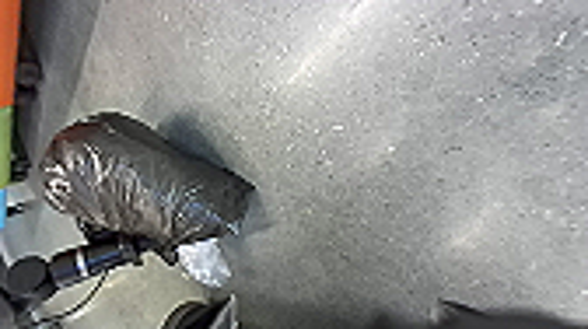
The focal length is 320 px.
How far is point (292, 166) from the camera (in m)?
0.467
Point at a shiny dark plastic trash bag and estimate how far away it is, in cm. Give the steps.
Location: (138, 190)
Endpoints: (50, 150), (242, 214)
Span in the image = √((242 − 50)² + (214 − 150)²) = 202 px
Actual span ≈ 29.2 cm
Depth = focal length × actual span ÷ span in the image = 320 × 29.2 ÷ 202 = 46.3 cm
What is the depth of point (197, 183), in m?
0.476
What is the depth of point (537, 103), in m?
0.276
